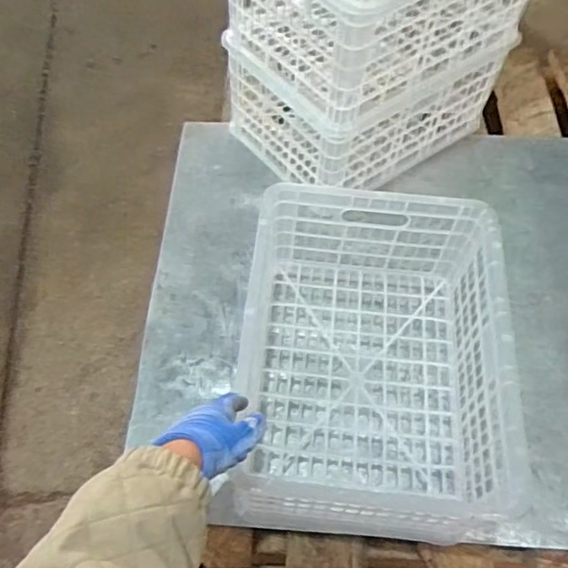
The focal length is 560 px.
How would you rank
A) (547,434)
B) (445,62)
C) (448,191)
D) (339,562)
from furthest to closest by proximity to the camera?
(448,191) → (445,62) → (547,434) → (339,562)

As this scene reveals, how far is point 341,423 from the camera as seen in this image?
756 mm

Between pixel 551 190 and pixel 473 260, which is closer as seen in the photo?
pixel 473 260

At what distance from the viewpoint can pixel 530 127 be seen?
1.16 metres

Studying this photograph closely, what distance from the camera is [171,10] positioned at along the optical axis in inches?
58.69

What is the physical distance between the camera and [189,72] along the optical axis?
1.35 metres

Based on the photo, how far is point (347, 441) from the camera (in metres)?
0.74

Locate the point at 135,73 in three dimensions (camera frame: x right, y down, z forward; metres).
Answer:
(-0.332, -0.459, 1.300)

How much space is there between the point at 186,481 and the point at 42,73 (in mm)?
1193

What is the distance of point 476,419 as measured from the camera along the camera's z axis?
27.51 inches

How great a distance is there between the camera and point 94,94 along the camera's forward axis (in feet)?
4.12

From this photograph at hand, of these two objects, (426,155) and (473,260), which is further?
(426,155)

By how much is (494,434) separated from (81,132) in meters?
1.00

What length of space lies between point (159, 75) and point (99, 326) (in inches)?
24.18

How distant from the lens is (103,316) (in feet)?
3.37

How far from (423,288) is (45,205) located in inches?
29.99

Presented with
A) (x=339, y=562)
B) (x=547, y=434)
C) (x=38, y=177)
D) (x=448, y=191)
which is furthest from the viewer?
(x=38, y=177)

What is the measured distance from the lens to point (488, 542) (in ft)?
2.32

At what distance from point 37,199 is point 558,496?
1.05m

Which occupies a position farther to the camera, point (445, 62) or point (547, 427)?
point (445, 62)

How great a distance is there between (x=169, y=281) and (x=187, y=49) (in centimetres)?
73.7

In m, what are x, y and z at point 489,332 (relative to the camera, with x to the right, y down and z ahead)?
(0.253, 0.063, 0.710)

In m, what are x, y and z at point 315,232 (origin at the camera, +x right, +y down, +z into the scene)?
(0.044, -0.072, 0.849)
